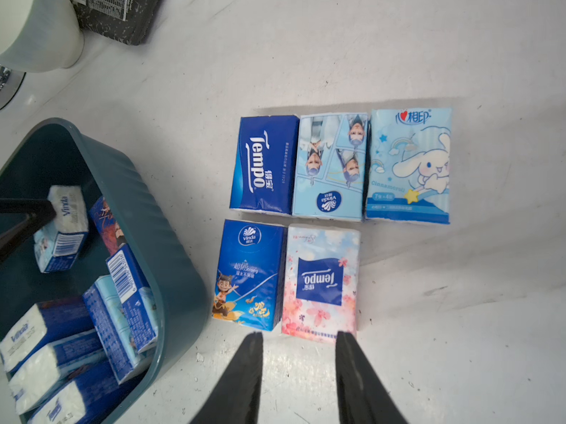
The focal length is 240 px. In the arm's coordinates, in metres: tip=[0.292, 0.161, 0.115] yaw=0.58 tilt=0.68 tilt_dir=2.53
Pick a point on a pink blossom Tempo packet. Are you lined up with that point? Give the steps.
Pink blossom Tempo packet: pixel (321, 272)
Spot straight below the gripper: (330, 306)
Error right in the picture ≈ -0.006 m
Error up in the picture ≈ 0.020 m
Picture right, in the arm's axes = (cos(yaw), sin(yaw)) = (cos(0.58), sin(0.58)) = (0.836, 0.548)
Picture up, in the arm's axes = (-sin(yaw), cos(yaw)) = (-0.548, 0.836)
Move = error right × picture right + error up × picture up = -0.006 × (0.836, 0.548) + 0.020 × (-0.548, 0.836) = (-0.016, 0.013) m
Target = tip + move = (0.292, 0.161) + (-0.016, 0.013) = (0.276, 0.174) m
Length of the move = √((-0.016)² + 0.013²) = 0.021 m
Lined up (within 0.02 m)? 0.021 ≥ 0.02, so no
